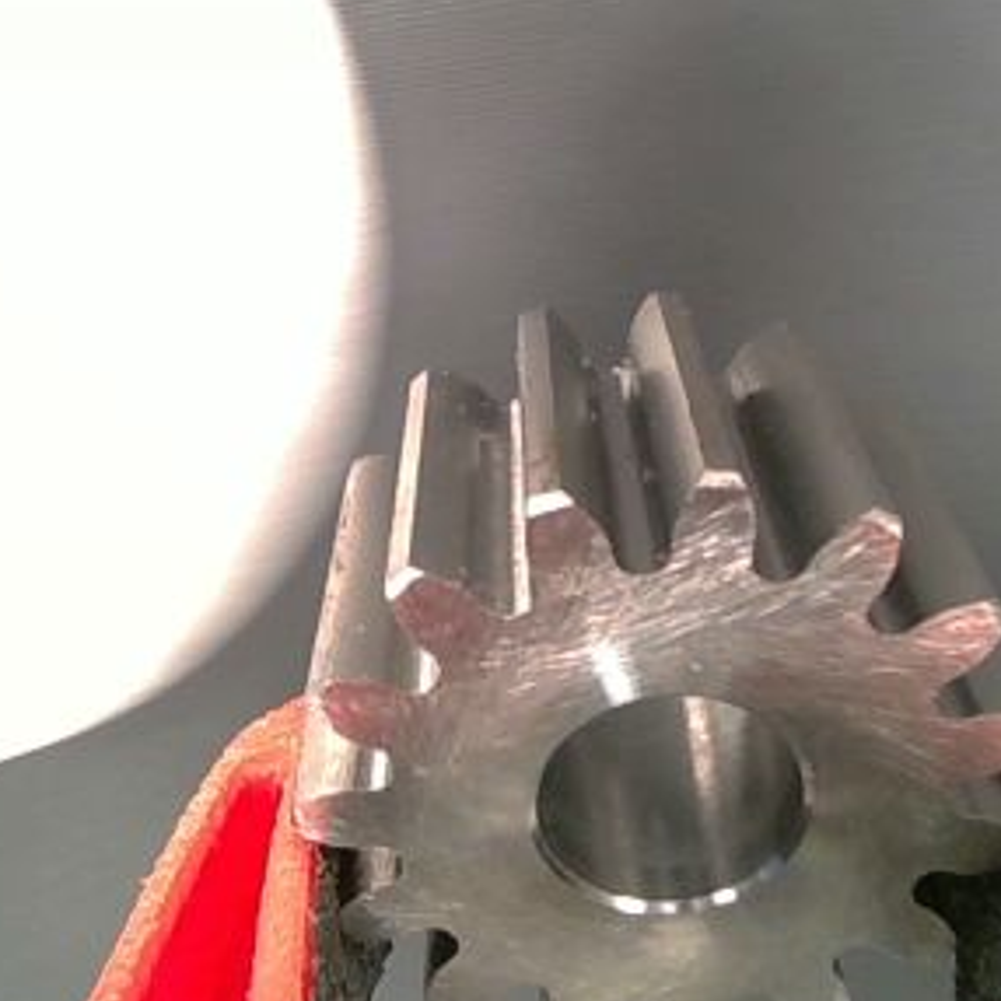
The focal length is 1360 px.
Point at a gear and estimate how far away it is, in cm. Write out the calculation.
Position in the image: (666, 687)
Endpoints: (369, 866), (932, 506)
Span in the image = sqrt((932 - 369)^2 + (866 - 506)^2) = 668 px
Actual span: about 3.7 cm
Distance from the camera = focal length * actual span / span in the image = 1360 * 3.7 / 668 = 7.5 cm
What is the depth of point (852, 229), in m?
0.15
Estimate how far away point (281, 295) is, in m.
0.14
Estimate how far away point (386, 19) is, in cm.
14.0
